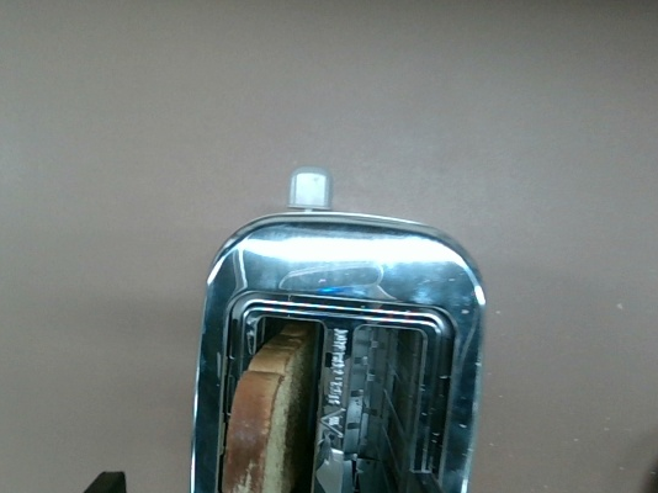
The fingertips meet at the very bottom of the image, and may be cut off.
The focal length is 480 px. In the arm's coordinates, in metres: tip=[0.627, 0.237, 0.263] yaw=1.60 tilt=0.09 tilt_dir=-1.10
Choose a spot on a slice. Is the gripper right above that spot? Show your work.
Slice: pixel (265, 436)
Going straight down, the gripper lands at: (293, 394)
Offset right in the image ~ -0.008 m
Offset up in the image ~ -0.004 m
Image right, in the arm's axes = (cos(yaw), sin(yaw)) = (cos(1.60), sin(1.60)) = (-0.029, 1.000)
Image up, in the arm's axes = (-sin(yaw), cos(yaw)) = (-1.000, -0.029)
Move = offset right * image right + offset up * image up = -0.008 * (-0.029, 1.000) + (-0.004) * (-1.000, -0.029) = (0.004, -0.008) m
Goal = tip + move = (0.627, 0.237) + (0.004, -0.008) = (0.631, 0.229) m
Length of the move = sqrt(0.004**2 + (-0.008)**2) = 0.009 m
Lined up (within 0.02 m)? 0.009 < 0.02, so yes
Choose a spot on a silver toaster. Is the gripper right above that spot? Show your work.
Silver toaster: pixel (388, 290)
Going straight down, the gripper lands at: (293, 394)
Offset right in the image ~ 0.051 m
Offset up in the image ~ 0.057 m
Image right, in the arm's axes = (cos(yaw), sin(yaw)) = (cos(1.60), sin(1.60)) = (-0.029, 1.000)
Image up, in the arm's axes = (-sin(yaw), cos(yaw)) = (-1.000, -0.029)
Move = offset right * image right + offset up * image up = 0.051 * (-0.029, 1.000) + 0.057 * (-1.000, -0.029) = (-0.058, 0.049) m
Goal = tip + move = (0.627, 0.237) + (-0.058, 0.049) = (0.569, 0.286) m
Length of the move = sqrt((-0.058)**2 + 0.049**2) = 0.076 m
Lined up (within 0.02 m)? 0.076 >= 0.02, so no
